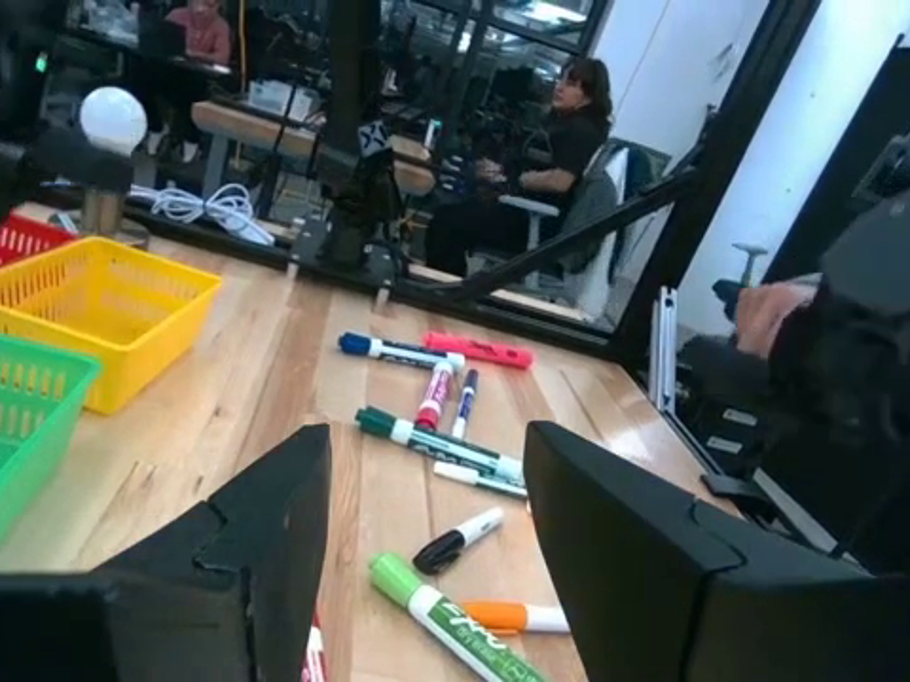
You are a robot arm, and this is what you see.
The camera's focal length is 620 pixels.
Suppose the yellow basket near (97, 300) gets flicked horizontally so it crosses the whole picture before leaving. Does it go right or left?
Right

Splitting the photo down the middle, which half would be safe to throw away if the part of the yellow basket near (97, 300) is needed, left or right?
Right

